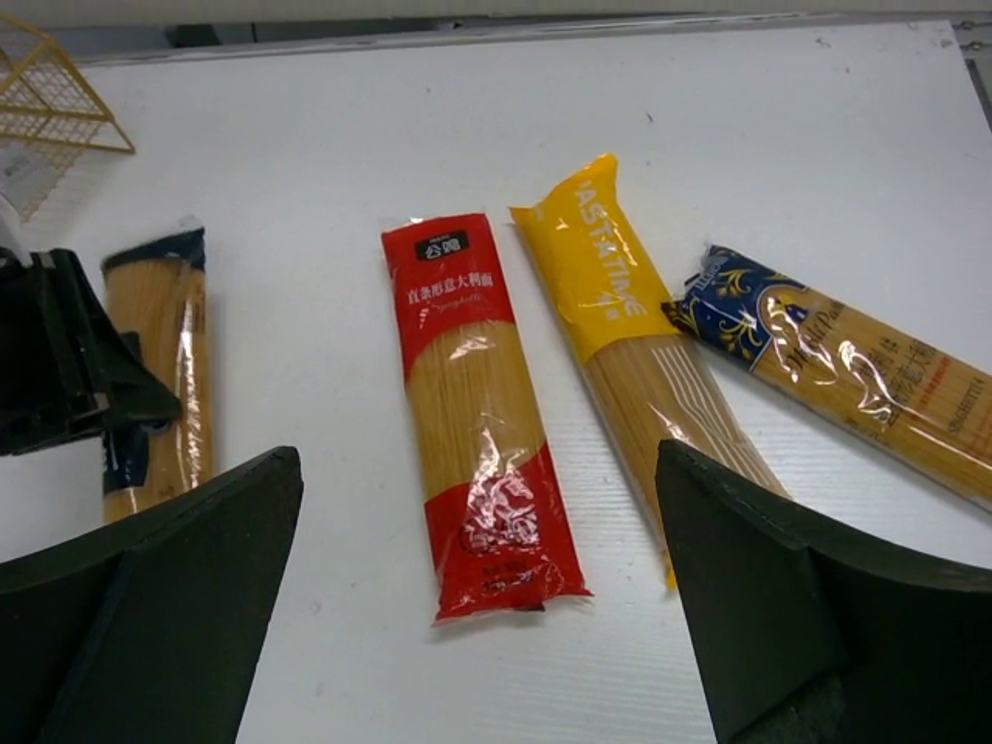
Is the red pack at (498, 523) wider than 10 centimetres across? no
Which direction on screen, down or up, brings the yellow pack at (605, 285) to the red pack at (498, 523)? down
